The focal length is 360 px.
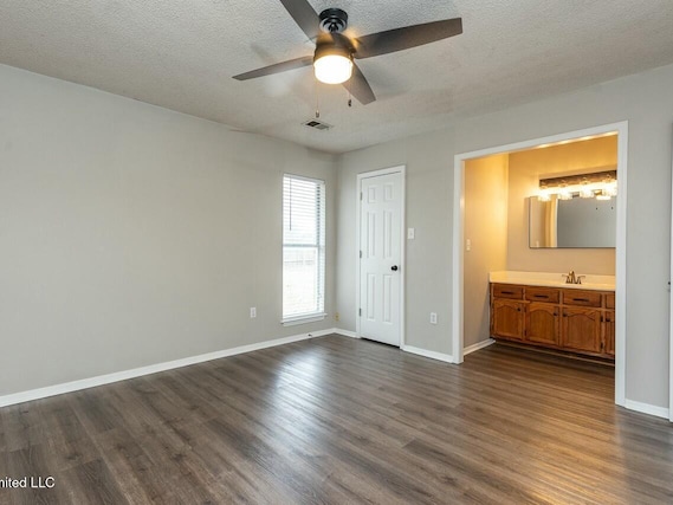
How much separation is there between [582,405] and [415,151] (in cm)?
297

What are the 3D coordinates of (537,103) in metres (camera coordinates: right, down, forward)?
(1.84, -1.36, 3.29)

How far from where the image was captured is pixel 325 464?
2042 mm

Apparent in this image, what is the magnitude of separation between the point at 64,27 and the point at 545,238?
17.3ft

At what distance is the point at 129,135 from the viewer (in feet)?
10.8

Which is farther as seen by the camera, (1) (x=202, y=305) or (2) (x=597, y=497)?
(1) (x=202, y=305)

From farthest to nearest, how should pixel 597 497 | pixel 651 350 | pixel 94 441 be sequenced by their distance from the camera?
pixel 651 350 → pixel 94 441 → pixel 597 497

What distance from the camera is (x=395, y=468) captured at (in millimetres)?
2007

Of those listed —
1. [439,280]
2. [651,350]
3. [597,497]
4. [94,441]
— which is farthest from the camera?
[439,280]

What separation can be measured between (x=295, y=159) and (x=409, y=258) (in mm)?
1966

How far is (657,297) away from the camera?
2.72m

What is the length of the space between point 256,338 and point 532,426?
116 inches

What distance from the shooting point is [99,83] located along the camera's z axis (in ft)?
9.73

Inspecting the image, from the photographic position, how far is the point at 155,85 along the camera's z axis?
2988mm

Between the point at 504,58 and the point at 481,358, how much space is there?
9.93ft

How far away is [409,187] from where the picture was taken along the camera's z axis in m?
4.32

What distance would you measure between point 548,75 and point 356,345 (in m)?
3.39

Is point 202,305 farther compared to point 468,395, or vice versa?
point 202,305

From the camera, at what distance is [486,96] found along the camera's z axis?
10.4ft

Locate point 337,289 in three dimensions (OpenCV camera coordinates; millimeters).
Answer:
(13, 537, 5200)

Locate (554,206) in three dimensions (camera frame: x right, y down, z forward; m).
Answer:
(2.84, -0.60, 4.69)

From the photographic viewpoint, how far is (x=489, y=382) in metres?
3.34
